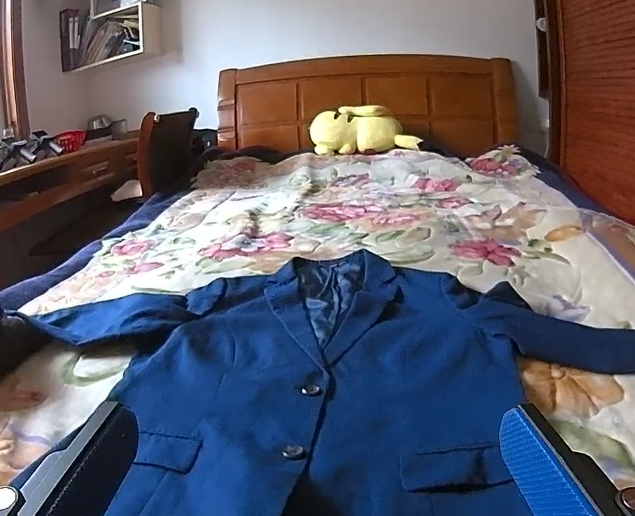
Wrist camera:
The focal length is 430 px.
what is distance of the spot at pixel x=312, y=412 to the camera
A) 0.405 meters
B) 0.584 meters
A

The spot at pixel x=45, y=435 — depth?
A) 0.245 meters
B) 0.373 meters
B

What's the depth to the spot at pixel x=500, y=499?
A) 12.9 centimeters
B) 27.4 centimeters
B

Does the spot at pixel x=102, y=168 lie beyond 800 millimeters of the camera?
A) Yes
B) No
A

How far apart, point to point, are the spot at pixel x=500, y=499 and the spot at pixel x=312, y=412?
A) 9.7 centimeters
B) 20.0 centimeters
B

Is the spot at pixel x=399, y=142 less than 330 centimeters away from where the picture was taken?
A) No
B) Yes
B

